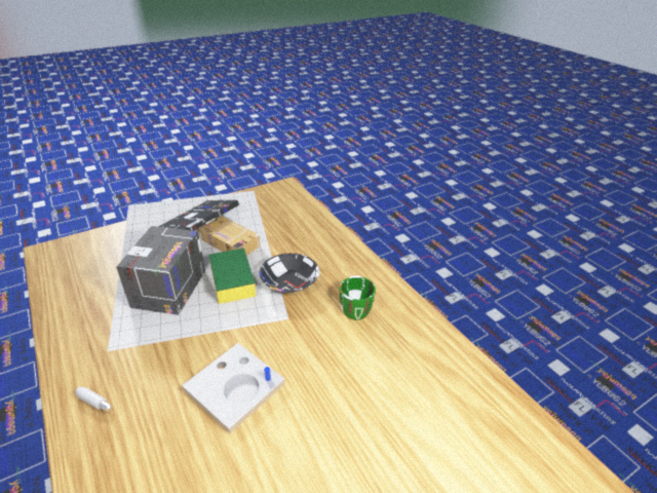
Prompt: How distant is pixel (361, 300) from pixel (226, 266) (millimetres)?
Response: 218

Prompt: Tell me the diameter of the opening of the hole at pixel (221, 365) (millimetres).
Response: 13

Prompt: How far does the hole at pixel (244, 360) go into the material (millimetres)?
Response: 8

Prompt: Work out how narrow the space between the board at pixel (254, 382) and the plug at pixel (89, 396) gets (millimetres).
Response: 79

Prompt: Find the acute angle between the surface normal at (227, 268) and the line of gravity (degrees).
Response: 0

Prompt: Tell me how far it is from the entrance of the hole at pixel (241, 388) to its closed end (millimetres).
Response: 8

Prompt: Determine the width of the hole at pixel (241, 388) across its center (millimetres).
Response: 43

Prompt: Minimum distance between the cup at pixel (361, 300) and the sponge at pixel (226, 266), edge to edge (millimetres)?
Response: 127

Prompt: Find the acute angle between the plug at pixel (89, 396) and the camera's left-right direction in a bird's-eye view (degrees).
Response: 28

